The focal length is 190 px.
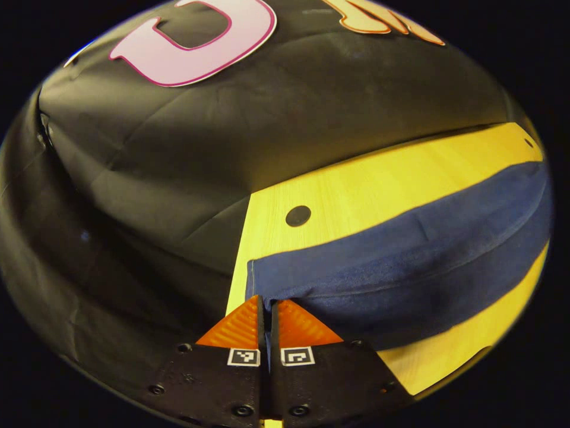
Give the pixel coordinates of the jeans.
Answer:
(399,262)

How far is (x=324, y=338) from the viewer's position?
0.079 metres

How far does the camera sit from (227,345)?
7.1 cm

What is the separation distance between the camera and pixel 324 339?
0.257 ft

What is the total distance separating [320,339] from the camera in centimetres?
7.9
